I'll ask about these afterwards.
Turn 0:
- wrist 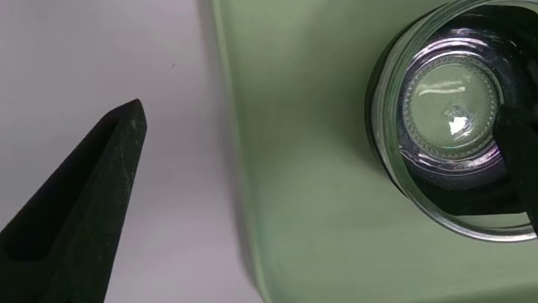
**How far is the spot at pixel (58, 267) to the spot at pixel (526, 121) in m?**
0.101 metres

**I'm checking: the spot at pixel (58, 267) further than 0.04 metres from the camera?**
yes

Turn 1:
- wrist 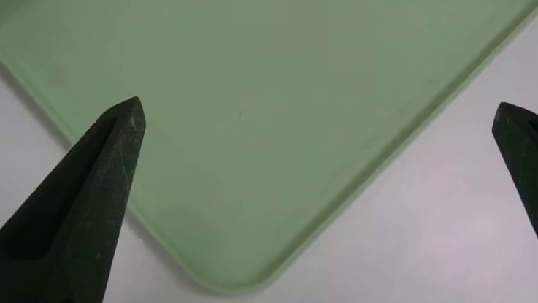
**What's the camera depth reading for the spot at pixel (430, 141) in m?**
0.300 metres

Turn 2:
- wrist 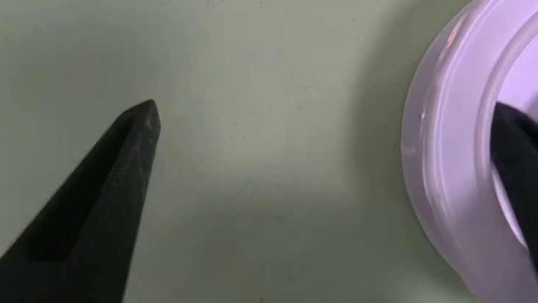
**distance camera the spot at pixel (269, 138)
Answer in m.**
0.148 metres

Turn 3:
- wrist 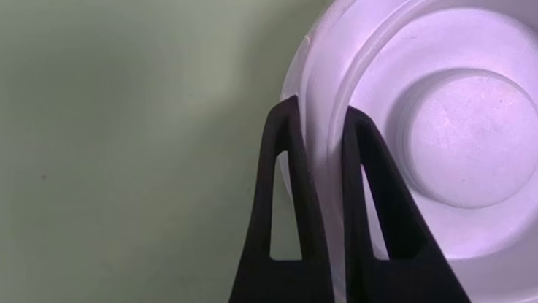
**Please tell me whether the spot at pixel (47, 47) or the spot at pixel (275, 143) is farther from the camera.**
the spot at pixel (47, 47)

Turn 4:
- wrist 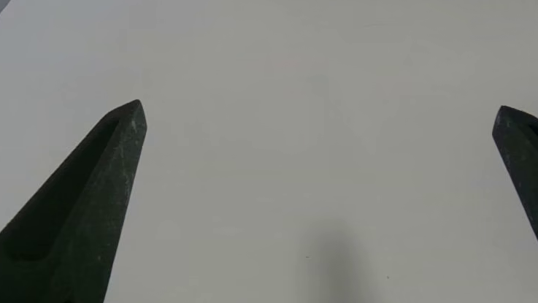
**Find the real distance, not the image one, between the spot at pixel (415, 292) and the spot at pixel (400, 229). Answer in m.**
0.028 metres

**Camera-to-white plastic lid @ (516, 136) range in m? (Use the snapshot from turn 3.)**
0.163 metres

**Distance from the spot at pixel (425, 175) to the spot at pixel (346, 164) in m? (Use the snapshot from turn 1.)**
0.052 metres

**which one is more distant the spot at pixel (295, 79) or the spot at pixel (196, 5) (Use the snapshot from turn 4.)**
the spot at pixel (196, 5)

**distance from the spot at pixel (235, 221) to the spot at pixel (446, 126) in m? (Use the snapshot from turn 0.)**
0.094 metres

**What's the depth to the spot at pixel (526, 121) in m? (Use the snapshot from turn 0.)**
0.107 metres

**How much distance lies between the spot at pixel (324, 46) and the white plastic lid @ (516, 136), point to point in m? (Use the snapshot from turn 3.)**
0.076 metres

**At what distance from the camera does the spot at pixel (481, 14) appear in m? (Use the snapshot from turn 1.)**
0.324 metres

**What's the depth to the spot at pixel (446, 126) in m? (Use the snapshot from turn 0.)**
0.187 metres

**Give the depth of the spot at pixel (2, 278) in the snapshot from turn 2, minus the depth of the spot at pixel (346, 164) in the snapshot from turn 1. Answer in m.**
-0.217 metres

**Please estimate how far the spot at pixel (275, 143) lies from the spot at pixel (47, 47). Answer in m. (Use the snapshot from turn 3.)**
0.093 metres

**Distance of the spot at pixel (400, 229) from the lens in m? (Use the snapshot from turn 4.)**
0.200 metres

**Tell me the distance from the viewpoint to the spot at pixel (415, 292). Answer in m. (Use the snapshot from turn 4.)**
0.181 metres

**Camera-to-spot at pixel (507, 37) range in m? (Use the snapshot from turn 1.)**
0.320 metres

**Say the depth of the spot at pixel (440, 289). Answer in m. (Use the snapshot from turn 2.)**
0.144 metres

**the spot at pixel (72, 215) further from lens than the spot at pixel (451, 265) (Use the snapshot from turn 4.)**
no

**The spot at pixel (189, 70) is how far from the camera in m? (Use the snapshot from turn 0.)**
0.187 metres

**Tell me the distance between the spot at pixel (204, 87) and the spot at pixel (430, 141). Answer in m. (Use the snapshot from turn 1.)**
0.149 metres

